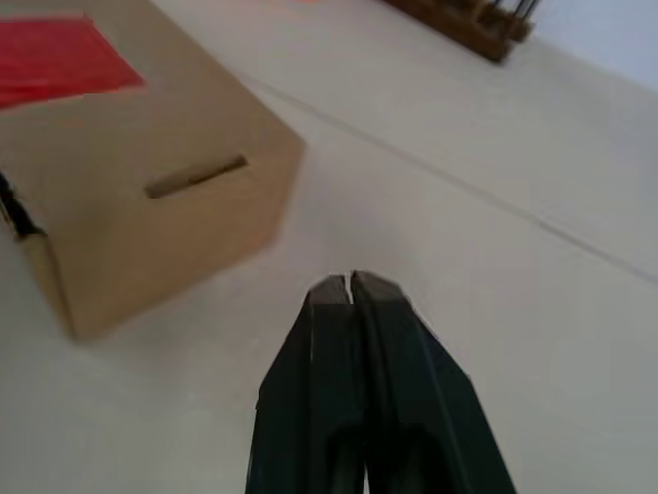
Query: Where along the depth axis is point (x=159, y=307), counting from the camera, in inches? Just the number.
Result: 6.4
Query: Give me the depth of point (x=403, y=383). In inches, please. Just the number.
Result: 2.4
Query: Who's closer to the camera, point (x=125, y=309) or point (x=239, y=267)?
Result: point (x=125, y=309)
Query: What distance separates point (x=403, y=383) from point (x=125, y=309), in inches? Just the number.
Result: 4.8
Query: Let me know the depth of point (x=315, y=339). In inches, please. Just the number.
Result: 2.7
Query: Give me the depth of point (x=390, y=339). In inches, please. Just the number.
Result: 2.7
